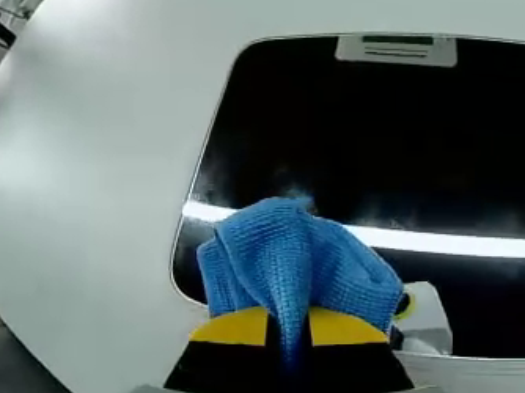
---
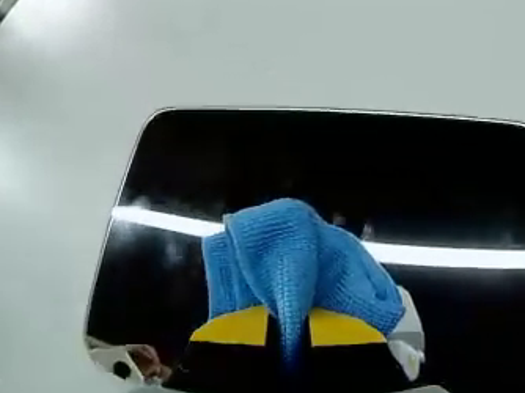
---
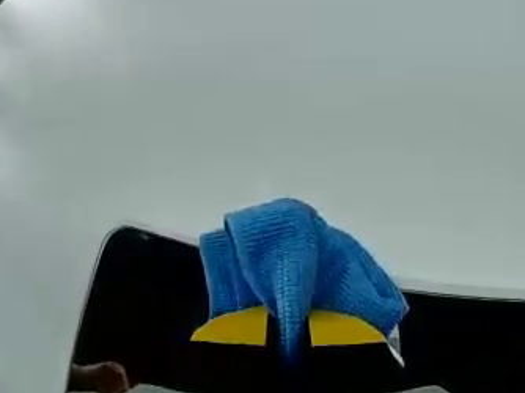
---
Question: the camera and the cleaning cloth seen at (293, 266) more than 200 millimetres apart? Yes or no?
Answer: No

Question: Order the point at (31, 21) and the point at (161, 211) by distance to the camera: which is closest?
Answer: The point at (161, 211)

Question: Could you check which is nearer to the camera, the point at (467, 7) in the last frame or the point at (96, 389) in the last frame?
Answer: The point at (96, 389) in the last frame

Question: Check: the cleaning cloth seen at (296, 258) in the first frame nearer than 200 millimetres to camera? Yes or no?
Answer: Yes

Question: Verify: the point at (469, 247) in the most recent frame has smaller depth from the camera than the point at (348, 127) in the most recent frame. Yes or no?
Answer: Yes

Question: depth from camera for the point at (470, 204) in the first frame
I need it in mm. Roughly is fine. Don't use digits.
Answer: One hundred twenty-one millimetres

